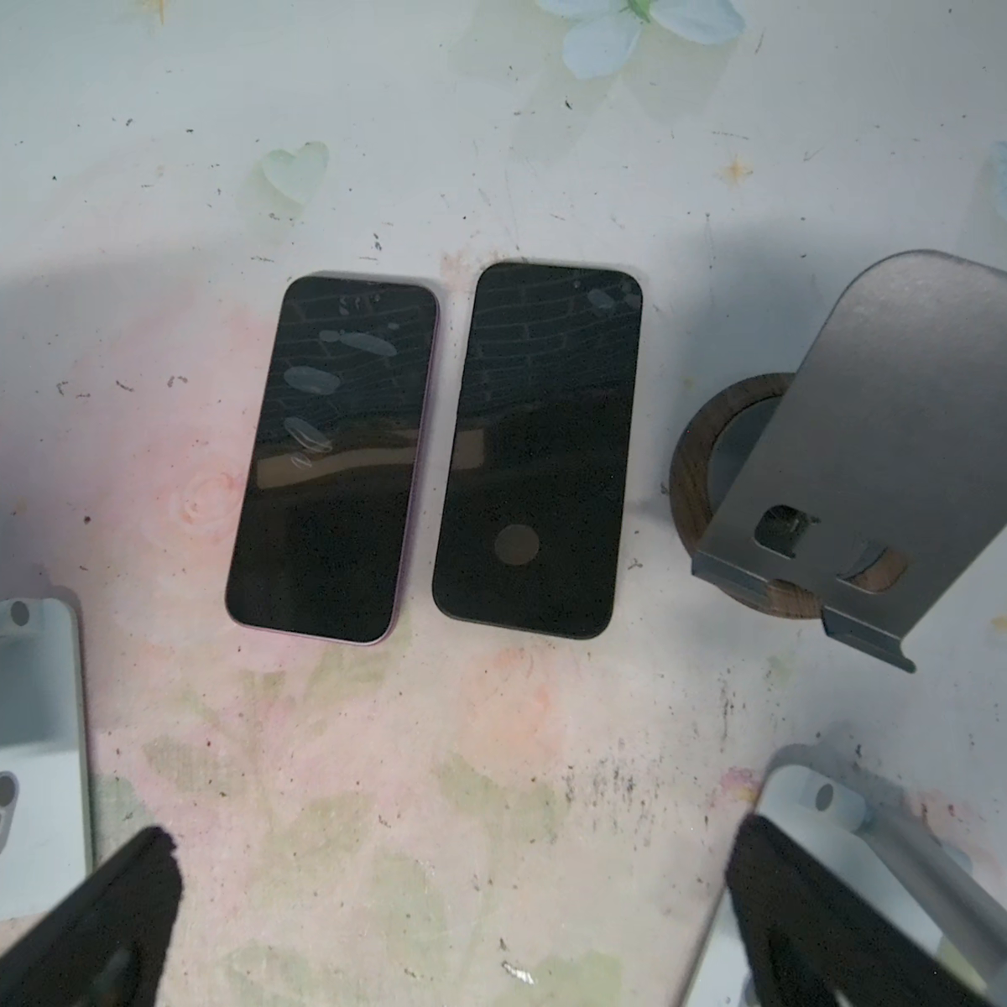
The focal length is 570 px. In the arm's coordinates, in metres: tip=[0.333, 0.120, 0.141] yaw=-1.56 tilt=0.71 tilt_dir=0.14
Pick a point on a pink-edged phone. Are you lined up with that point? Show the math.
Pink-edged phone: pixel (332, 463)
Going straight down, the gripper lands at: (476, 749)
Error right in the image ≈ -0.058 m
Error up in the image ≈ 0.107 m
Image right, in the arm's axes = (cos(yaw), sin(yaw)) = (cos(-1.56), sin(-1.56)) = (0.011, -1.000)
Image up, in the arm's axes = (-sin(yaw), cos(yaw)) = (1.000, 0.011)
Move = error right × image right + error up × image up = -0.058 × (0.011, -1.000) + 0.107 × (1.000, 0.011) = (0.106, 0.059) m
Target = tip + move = (0.333, 0.120) + (0.106, 0.059) = (0.439, 0.179) m
Distance to move = √(0.106² + 0.059²) = 0.121 m
Lined up (within 0.02 m)? 0.121 ≥ 0.02, so no
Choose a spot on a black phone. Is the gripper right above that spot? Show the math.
Black phone: pixel (538, 455)
Going straight down, the gripper lands at: (476, 749)
Error right in the image ≈ 0.028 m
Error up in the image ≈ 0.109 m
Image right, in the arm's axes = (cos(yaw), sin(yaw)) = (cos(-1.56), sin(-1.56)) = (0.011, -1.000)
Image up, in the arm's axes = (-sin(yaw), cos(yaw)) = (1.000, 0.011)
Move = error right × image right + error up × image up = 0.028 × (0.011, -1.000) + 0.109 × (1.000, 0.011) = (0.109, -0.027) m
Target = tip + move = (0.333, 0.120) + (0.109, -0.027) = (0.442, 0.093) m
Distance to move = √(0.109² + (-0.027)²) = 0.112 m
Lined up (within 0.02 m)? 0.112 ≥ 0.02, so no
